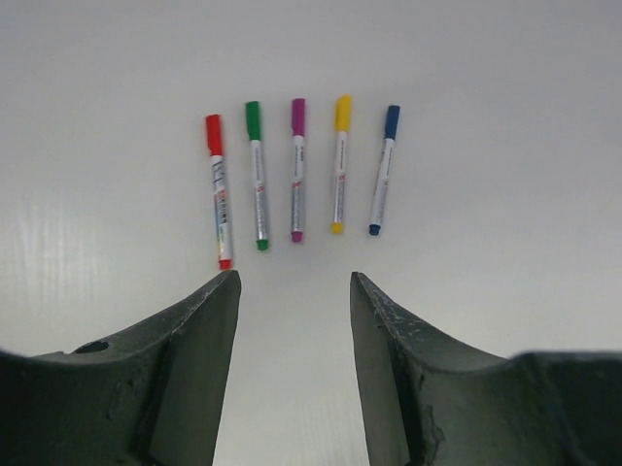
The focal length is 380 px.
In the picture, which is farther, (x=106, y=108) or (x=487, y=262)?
(x=487, y=262)

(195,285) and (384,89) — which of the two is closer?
(195,285)

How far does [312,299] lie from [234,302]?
18.8cm

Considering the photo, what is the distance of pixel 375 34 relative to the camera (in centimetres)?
41.4

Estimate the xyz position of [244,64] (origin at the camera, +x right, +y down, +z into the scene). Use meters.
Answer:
(-0.063, -0.166, 0.367)

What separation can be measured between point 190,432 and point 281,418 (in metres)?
0.224

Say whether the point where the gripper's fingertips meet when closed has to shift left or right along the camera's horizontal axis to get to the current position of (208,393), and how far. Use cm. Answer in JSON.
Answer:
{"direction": "left", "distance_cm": 2.9}

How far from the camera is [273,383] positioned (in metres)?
0.298

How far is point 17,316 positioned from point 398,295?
0.979ft

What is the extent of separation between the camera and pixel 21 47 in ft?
1.058

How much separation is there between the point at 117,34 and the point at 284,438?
379 mm

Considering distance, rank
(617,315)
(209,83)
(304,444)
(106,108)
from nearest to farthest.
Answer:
(304,444), (106,108), (209,83), (617,315)

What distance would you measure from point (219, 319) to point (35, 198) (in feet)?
0.864

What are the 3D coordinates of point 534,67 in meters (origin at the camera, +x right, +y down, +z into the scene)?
(0.273, -0.205, 0.457)

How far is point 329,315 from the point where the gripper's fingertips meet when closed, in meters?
0.181

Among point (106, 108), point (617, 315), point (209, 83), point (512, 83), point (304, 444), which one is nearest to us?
point (304, 444)

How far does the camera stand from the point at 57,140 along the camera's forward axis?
0.309 metres

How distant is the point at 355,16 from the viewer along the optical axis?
414 mm

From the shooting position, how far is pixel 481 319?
13.92 inches

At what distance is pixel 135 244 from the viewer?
0.302 m

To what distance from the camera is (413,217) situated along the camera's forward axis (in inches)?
14.37

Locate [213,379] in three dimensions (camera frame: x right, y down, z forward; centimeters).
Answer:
(-2.8, 4.2, 11.0)

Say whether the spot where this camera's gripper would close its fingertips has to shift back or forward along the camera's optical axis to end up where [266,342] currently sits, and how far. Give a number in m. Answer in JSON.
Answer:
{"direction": "forward", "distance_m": 0.156}

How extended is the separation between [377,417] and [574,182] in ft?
1.489

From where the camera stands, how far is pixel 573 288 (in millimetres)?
386

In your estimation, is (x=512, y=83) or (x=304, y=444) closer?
(x=304, y=444)

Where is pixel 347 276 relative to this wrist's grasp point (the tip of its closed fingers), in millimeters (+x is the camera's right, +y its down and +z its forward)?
(32, 17, 186)
